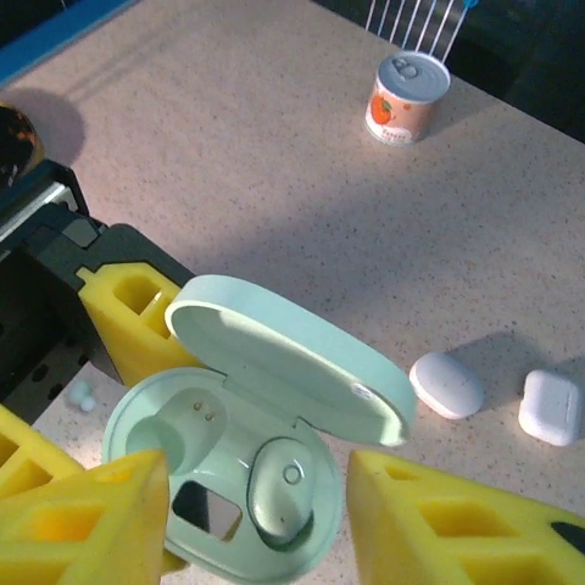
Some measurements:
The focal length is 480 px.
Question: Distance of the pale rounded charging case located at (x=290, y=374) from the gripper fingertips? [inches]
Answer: I'd put it at 1 in.

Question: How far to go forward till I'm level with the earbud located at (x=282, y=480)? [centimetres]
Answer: Still 1 cm.

